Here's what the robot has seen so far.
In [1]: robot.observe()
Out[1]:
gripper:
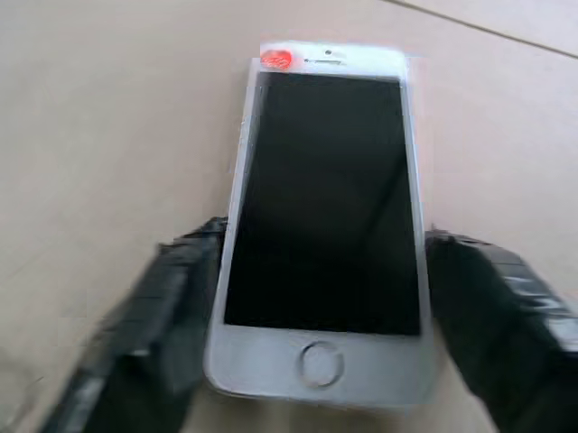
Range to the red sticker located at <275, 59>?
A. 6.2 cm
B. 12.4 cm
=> B
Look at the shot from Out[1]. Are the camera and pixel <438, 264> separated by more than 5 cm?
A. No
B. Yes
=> B
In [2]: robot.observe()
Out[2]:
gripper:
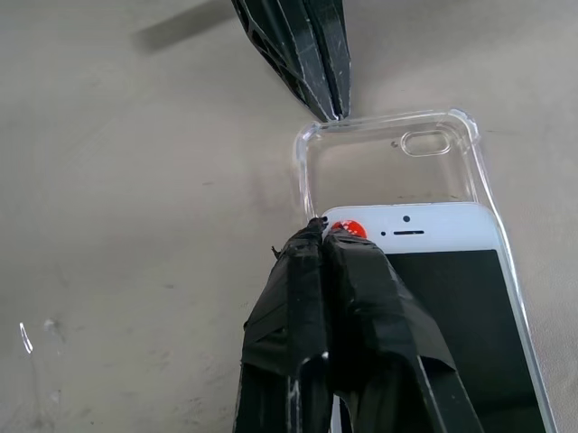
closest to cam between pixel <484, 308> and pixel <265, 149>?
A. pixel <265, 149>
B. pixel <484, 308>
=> B
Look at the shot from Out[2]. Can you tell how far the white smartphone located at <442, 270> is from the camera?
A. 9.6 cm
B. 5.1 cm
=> A
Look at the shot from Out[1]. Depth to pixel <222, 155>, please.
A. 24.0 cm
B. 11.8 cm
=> B
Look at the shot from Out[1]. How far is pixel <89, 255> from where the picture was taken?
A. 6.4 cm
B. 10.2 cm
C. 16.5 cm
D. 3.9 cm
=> B
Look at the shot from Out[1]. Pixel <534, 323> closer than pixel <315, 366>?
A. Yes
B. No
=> A
